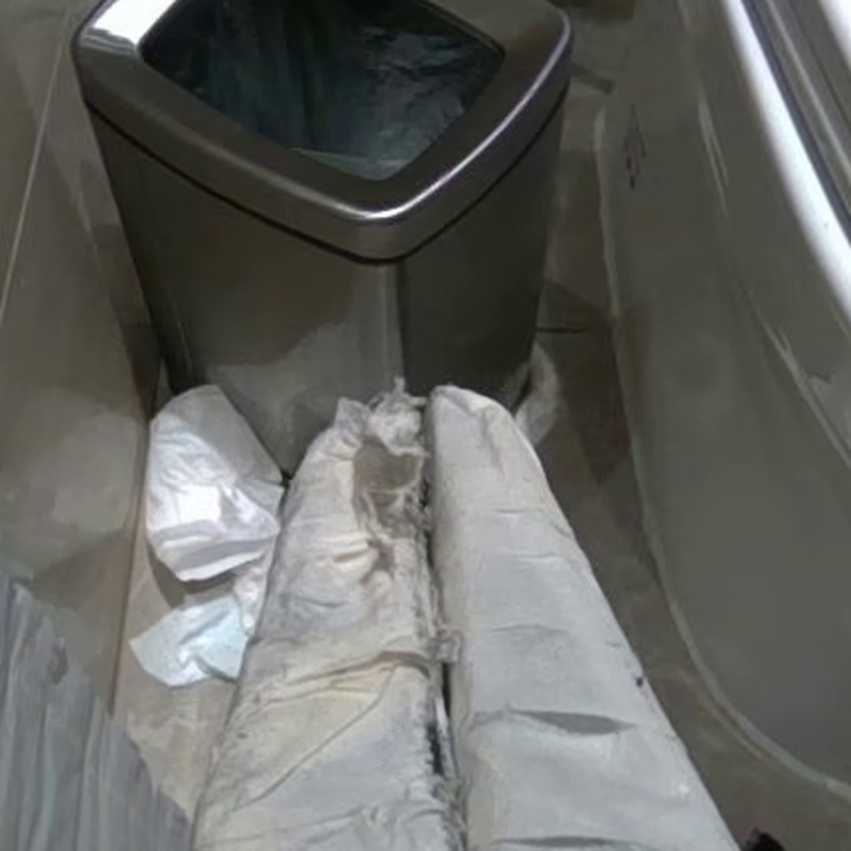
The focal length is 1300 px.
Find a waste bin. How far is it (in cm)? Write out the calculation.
Location: (316, 64)
Edge pixels: (123, 222), (565, 86)
Apparent size = sqrt((565 - 123)^2 + (222 - 86)^2) = 462 px
Real size: about 25.5 cm
Depth = focal length * real size / apparent size = 1300 * 25.5 / 462 = 71.8 cm
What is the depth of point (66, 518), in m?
0.726
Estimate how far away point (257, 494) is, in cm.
85.5
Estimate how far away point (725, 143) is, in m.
0.492
